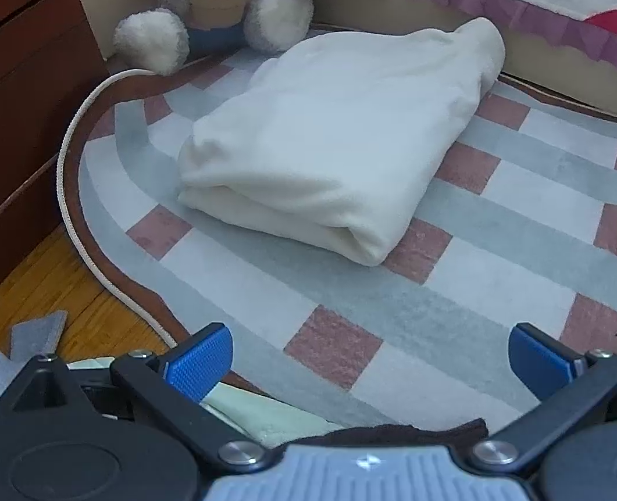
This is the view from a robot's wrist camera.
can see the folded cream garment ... true
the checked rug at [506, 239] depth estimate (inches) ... 16
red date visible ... false
